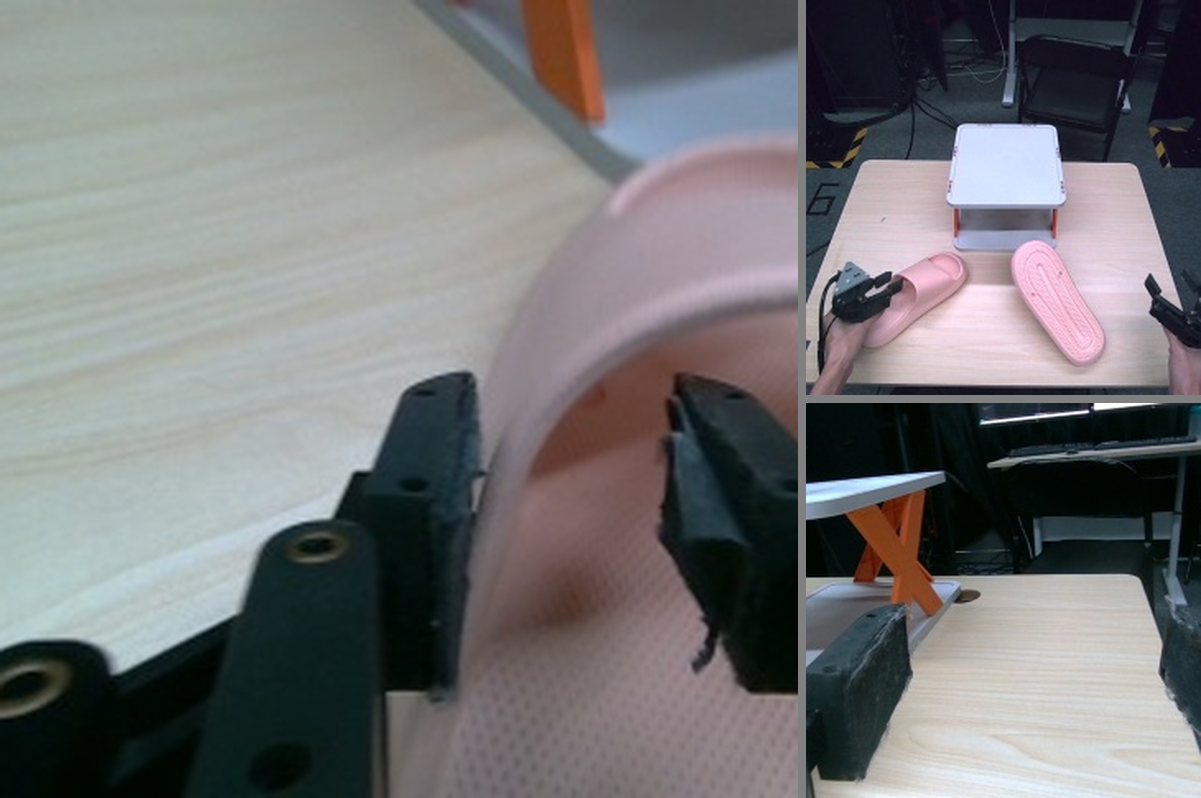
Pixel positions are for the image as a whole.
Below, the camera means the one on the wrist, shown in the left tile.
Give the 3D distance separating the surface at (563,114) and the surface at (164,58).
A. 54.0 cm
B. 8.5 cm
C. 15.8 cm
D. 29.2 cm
C
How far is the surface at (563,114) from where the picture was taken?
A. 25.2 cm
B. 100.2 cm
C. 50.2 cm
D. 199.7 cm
A
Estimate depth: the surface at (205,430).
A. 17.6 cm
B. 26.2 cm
A
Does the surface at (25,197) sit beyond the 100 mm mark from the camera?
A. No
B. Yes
B
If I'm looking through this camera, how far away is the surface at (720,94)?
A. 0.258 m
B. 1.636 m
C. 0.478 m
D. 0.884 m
A
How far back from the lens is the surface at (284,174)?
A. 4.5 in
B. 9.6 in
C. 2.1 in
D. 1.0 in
B
